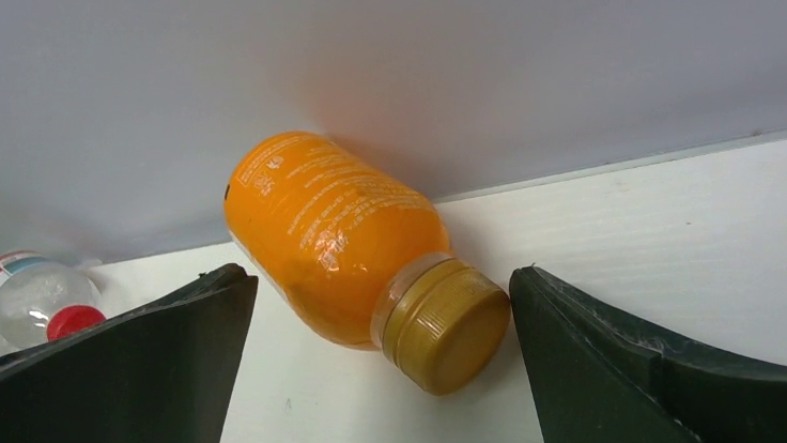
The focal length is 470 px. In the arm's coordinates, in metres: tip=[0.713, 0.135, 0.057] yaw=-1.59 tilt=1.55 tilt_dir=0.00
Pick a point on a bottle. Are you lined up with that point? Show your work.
Bottle: pixel (339, 231)
Spot straight below the gripper: (381, 274)
Error right in the picture ≈ -0.002 m
Error up in the picture ≈ 0.007 m
Picture right, in the arm's axes = (cos(yaw), sin(yaw)) = (cos(-1.59), sin(-1.59)) = (-0.019, -1.000)
Picture up, in the arm's axes = (-sin(yaw), cos(yaw)) = (1.000, -0.019)
Move = error right * picture right + error up * picture up = -0.002 * (-0.019, -1.000) + 0.007 * (1.000, -0.019) = (0.007, 0.002) m
Target = tip + move = (0.713, 0.135) + (0.007, 0.002) = (0.720, 0.137) m
Distance to move = sqrt(0.007^2 + 0.002^2) = 0.007 m
Lined up (within 0.02 m)? 0.007 < 0.02, so yes
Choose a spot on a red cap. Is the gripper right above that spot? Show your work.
Red cap: pixel (78, 317)
Spot straight below the gripper: (381, 274)
Error right in the picture ≈ -0.236 m
Error up in the picture ≈ 0.050 m (measured in the arm's xy plane; from this camera angle, the point appears below the landing spot)
Picture right, in the arm's axes = (cos(yaw), sin(yaw)) = (cos(-1.59), sin(-1.59)) = (-0.019, -1.000)
Picture up, in the arm's axes = (-sin(yaw), cos(yaw)) = (1.000, -0.019)
Move = error right * picture right + error up * picture up = -0.236 * (-0.019, -1.000) + 0.050 * (1.000, -0.019) = (0.054, 0.235) m
Target = tip + move = (0.713, 0.135) + (0.054, 0.235) = (0.767, 0.370) m
Distance to move = sqrt(0.054^2 + 0.235^2) = 0.241 m
Lined up (within 0.02 m)? 0.241 >= 0.02, so no
